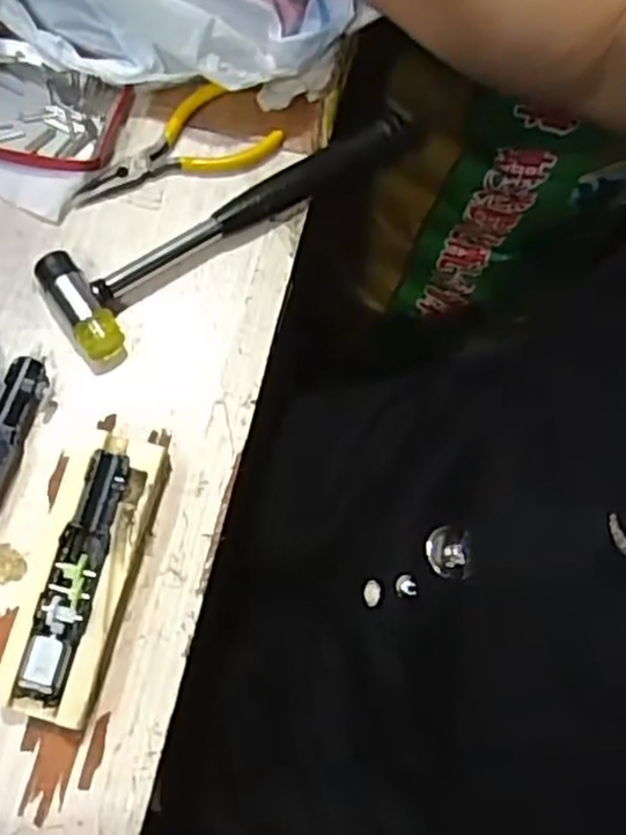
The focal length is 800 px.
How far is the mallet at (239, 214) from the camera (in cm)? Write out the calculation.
Edges: (62, 319), (400, 113)
Real size ≈ 22.4 cm
Size in the image = √((400 − 62)² + (319 − 113)²) = 396 px
Distance from the camera = focal length × real size / size in the image = 800 × 22.4 / 396 = 45.3 cm
